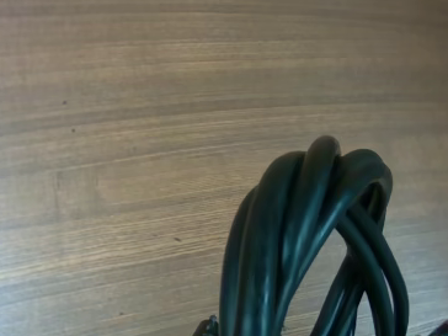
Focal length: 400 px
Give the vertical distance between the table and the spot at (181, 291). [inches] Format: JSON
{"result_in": 0.0}
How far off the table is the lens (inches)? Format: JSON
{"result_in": 15.7}
